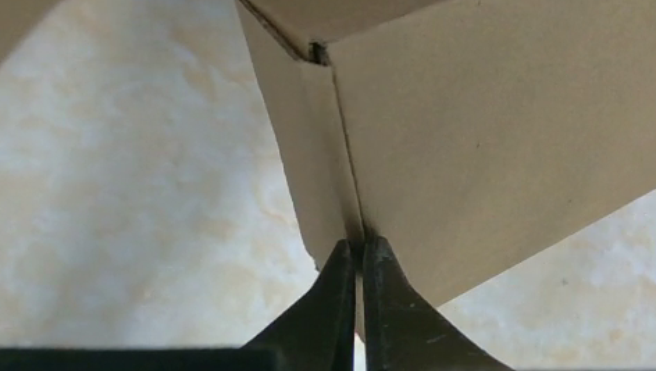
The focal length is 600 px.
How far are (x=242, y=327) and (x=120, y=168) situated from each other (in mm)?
128

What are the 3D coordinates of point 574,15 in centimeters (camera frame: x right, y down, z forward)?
(6.0, -4.1, 14.2)

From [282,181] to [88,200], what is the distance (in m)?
0.116

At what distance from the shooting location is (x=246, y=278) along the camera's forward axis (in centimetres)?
39.4

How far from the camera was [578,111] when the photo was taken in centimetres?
16.1

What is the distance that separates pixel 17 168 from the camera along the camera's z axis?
0.352 m

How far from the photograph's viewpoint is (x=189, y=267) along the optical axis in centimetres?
38.4

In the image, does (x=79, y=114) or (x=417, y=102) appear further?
(x=79, y=114)

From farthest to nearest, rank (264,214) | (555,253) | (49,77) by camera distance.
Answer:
(555,253)
(264,214)
(49,77)

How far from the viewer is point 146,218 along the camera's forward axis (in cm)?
37.3

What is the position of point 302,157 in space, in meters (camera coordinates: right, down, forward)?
(-0.006, -0.007, 0.154)

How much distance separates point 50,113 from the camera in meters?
0.351

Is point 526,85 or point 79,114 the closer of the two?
point 526,85

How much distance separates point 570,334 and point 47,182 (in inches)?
15.21

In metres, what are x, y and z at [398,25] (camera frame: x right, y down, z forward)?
(0.015, -0.033, 0.122)

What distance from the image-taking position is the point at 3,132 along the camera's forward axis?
1.138 feet

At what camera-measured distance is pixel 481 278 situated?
180 mm

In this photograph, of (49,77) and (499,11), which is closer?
(499,11)

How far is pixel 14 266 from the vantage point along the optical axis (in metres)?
0.360

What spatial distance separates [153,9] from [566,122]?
0.269 metres

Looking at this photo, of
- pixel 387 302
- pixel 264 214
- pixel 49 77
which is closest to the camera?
pixel 387 302

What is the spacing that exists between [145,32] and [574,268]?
34.8 centimetres

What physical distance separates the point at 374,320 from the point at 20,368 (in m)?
0.066
